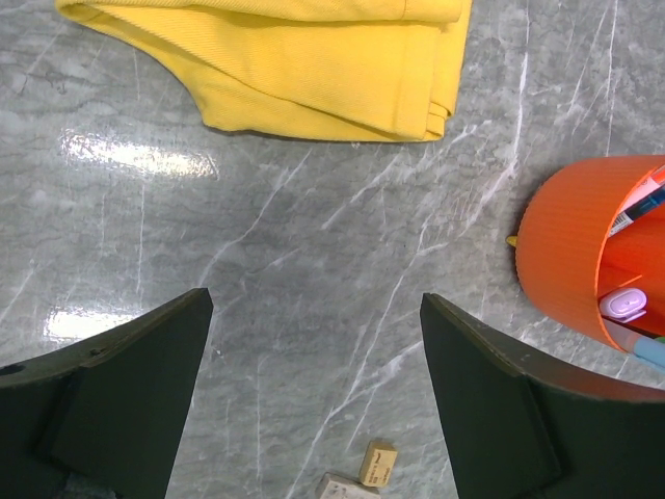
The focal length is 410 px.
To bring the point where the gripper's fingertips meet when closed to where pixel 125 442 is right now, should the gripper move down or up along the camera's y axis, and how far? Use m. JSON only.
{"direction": "down", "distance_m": 0.025}

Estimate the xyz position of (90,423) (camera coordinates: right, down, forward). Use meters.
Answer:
(-0.046, 0.033, 0.077)

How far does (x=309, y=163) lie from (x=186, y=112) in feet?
0.29

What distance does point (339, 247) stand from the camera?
0.31 m

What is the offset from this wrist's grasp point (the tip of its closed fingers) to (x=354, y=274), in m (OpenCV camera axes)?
(0.024, 0.000, 0.165)

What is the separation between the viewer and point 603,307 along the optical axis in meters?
0.26

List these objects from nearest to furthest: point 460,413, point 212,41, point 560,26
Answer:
point 460,413, point 212,41, point 560,26

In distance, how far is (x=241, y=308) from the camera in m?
0.29

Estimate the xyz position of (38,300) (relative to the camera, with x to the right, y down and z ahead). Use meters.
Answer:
(-0.180, 0.030, 0.247)

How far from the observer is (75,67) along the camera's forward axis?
9.32 inches

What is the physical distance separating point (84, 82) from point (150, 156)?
54mm

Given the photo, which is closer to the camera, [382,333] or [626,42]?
[382,333]

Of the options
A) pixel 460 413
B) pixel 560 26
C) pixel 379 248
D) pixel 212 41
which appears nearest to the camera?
pixel 460 413

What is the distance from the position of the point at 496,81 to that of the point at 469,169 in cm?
7.5

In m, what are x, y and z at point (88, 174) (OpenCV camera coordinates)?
(-0.148, -0.048, 0.247)

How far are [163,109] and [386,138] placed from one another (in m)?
0.15

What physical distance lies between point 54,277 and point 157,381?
0.630 ft

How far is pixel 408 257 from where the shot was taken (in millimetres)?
328

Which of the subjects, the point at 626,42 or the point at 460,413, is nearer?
the point at 460,413

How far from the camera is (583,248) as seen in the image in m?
0.28

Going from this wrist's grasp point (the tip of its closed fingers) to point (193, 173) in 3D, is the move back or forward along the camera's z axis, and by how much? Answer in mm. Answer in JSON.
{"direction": "forward", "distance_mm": 117}

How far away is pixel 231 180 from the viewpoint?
10.82 inches

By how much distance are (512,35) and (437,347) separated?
312mm

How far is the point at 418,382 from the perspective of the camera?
34.7 centimetres

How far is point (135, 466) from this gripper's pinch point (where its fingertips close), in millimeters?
75

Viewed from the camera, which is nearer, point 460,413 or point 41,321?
point 460,413

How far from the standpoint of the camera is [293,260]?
0.30 metres
